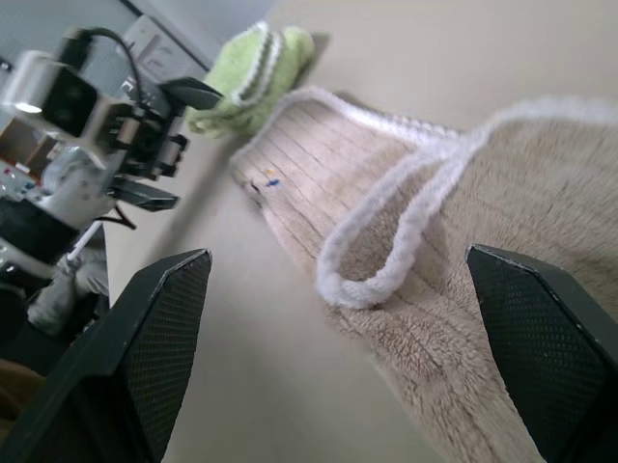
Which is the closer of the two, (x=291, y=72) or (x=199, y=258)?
(x=199, y=258)

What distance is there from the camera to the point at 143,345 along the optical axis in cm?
6.2

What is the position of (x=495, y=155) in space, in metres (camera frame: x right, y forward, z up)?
(0.090, 0.179, 0.035)

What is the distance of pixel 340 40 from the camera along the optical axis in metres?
0.39

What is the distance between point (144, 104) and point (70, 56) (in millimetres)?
60

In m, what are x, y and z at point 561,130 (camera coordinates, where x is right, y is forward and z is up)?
(0.112, 0.165, 0.043)

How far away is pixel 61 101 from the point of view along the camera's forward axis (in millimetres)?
269

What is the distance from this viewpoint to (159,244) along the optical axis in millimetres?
431

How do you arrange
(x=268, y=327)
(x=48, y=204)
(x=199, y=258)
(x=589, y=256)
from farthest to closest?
(x=48, y=204)
(x=268, y=327)
(x=589, y=256)
(x=199, y=258)

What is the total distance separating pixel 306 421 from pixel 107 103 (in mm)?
272

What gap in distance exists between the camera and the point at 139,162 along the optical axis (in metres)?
0.31

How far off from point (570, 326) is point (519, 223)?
3.93 inches

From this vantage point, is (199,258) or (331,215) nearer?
(199,258)

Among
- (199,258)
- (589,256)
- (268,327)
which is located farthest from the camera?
(268,327)

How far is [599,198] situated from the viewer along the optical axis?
13.8cm

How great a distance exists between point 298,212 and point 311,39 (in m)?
0.27

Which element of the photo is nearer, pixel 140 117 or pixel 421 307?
pixel 421 307

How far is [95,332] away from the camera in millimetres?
61

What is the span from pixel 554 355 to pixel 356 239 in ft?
0.45

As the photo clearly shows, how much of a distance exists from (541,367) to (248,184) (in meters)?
0.30

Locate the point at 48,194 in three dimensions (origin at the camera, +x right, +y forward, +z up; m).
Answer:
(-0.232, 0.345, 0.032)

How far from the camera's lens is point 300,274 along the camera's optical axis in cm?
23.8

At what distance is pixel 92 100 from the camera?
28.7cm
